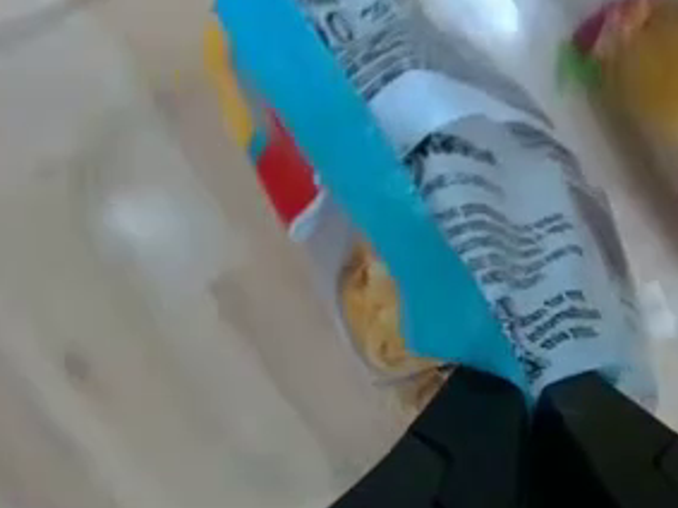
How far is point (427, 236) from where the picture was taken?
94 millimetres

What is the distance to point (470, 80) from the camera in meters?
0.11

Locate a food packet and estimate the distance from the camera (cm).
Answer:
(410, 221), 9.4 cm

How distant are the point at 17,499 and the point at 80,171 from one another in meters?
0.12

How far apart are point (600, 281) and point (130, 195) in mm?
193

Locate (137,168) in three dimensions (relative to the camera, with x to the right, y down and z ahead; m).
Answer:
(-0.064, -0.028, 0.265)

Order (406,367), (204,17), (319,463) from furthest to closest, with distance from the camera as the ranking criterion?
1. (319,463)
2. (204,17)
3. (406,367)

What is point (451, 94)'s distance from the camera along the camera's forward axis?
10.6 cm

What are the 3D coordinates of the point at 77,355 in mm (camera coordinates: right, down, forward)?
(-87, 34, 278)

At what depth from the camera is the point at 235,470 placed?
27.9 cm

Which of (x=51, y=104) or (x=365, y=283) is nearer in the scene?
(x=365, y=283)

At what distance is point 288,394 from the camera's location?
27.2 cm

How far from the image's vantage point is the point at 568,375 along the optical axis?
8.9cm

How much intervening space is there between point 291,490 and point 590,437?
22.0 centimetres

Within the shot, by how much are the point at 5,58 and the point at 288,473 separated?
0.17 metres

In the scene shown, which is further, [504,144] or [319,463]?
[319,463]

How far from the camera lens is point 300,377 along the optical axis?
0.888ft

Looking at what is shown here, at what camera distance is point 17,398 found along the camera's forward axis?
0.28 metres
